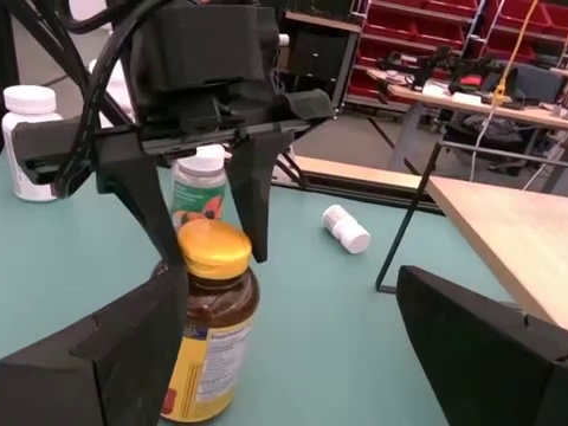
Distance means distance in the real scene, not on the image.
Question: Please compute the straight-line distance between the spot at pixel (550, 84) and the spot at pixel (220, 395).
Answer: 3.59 metres

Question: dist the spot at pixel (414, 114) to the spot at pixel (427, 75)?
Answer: 0.37 metres

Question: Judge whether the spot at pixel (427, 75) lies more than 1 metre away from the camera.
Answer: yes

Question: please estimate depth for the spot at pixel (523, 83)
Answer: 2.98 metres

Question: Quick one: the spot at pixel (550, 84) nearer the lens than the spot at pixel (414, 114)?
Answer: no

